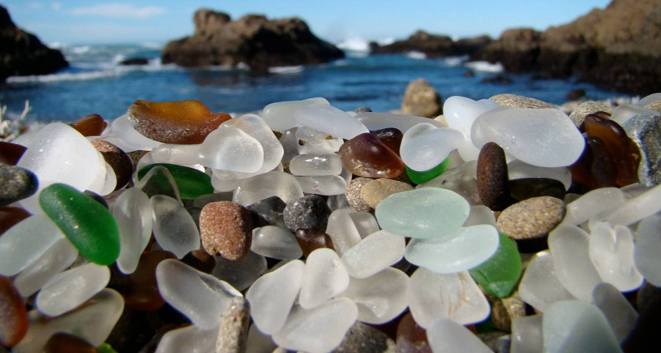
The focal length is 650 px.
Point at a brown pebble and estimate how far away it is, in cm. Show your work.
Pixel: (493, 177)
Edge pixels: (489, 142), (496, 210)
Apparent span = √((496 − 489)² + (210 − 142)²) = 68 px
Physical span ≈ 1.5 cm
Depth = focal length × physical span ÷ apparent span = 650 × 1.5 ÷ 68 = 14.3 cm
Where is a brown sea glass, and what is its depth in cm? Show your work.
Pixel: (174, 120)
Edge pixels: (128, 117), (229, 119)
Apparent span = √((229 − 128)² + (119 − 117)²) = 101 px
Physical span ≈ 2.6 cm
Depth = focal length × physical span ÷ apparent span = 650 × 2.6 ÷ 101 = 16.7 cm
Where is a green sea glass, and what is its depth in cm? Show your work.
Pixel: (83, 222)
Edge pixels: (47, 187), (117, 256)
Apparent span = √((117 − 47)² + (256 − 187)²) = 98 px
Physical span ≈ 1.9 cm
Depth = focal length × physical span ÷ apparent span = 650 × 1.9 ÷ 98 = 12.6 cm
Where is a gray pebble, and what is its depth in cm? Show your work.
Pixel: (519, 101)
Edge pixels: (489, 98), (555, 107)
Apparent span = √((555 − 489)² + (107 − 98)²) = 67 px
Physical span ≈ 1.9 cm
Depth = focal length × physical span ÷ apparent span = 650 × 1.9 ÷ 67 = 18.4 cm
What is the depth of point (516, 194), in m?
0.14
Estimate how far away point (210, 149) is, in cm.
15.6
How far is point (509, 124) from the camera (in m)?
0.14
